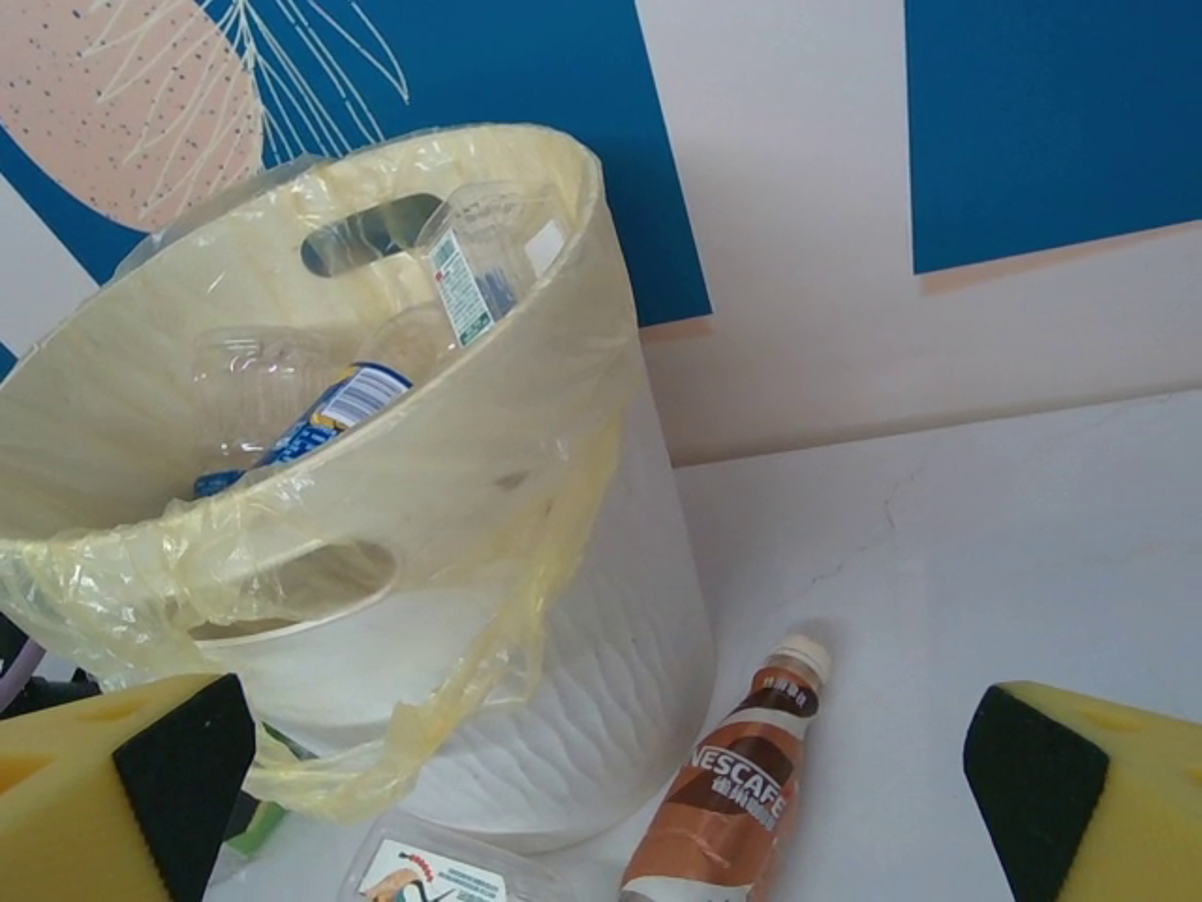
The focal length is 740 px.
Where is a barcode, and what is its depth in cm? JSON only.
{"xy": [372, 386], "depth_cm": 33.2}
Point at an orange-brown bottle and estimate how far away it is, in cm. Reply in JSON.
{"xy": [707, 850], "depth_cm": 31.5}
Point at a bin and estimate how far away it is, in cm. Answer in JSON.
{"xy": [453, 602], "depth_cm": 23.3}
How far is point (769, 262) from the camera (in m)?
0.455
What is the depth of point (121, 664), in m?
0.224
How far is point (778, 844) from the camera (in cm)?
33.5
